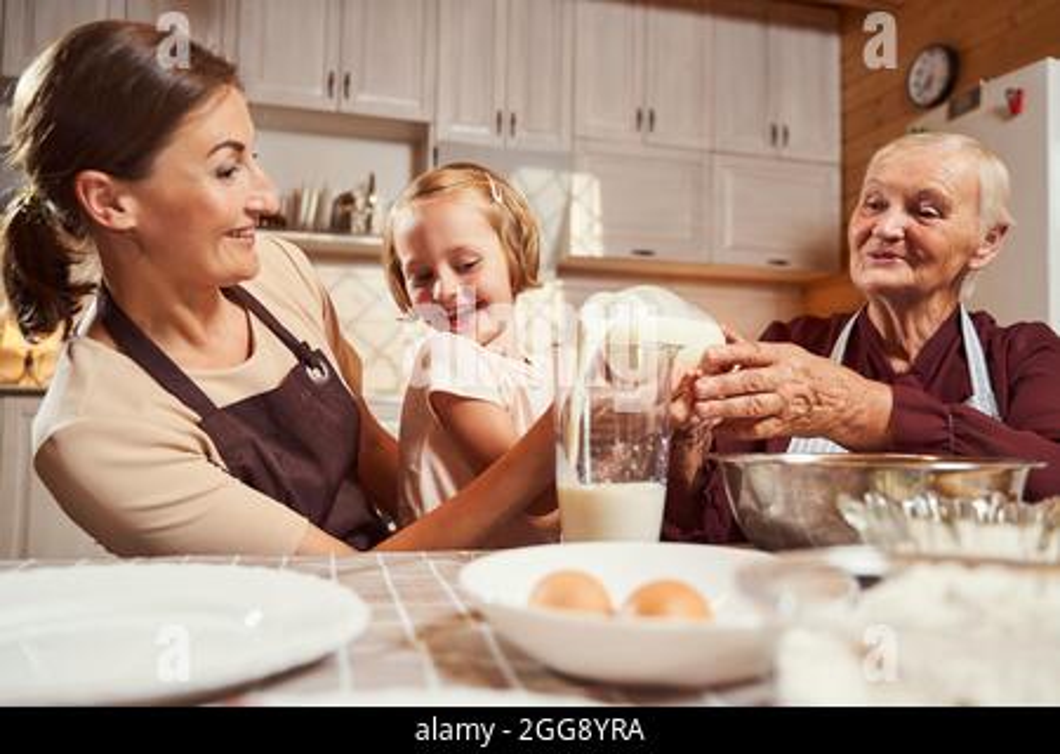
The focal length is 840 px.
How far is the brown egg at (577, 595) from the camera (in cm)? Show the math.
Endpoints: (530, 595), (612, 603)
True span ≈ 4.1 cm
Span in pixels = sqrt((612 - 530)^2 + (603 - 595)^2) = 82 px
Distance from the camera = focal length * true span / span in pixels = 840 * 4.1 / 82 = 42.0 cm
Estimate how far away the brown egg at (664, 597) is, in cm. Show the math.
Endpoints: (626, 602), (710, 606)
True span ≈ 4.0 cm
Span in pixels = sqrt((710 - 626)^2 + (606 - 602)^2) = 84 px
Distance from the camera = focal length * true span / span in pixels = 840 * 4.0 / 84 = 40.0 cm
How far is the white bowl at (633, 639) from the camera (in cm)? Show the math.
Endpoints: (478, 609), (770, 617)
True span ≈ 11.8 cm
Span in pixels = sqrt((770 - 478)^2 + (617 - 609)^2) = 292 px
Distance from the camera = focal length * true span / span in pixels = 840 * 11.8 / 292 = 33.9 cm
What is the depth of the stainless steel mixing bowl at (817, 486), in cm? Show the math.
Endpoints: (725, 498), (1022, 498)
True span ≈ 21.2 cm
Span in pixels = 1022 - 725 = 297 px
Distance from the camera = focal length * true span / span in pixels = 840 * 21.2 / 297 = 60.0 cm
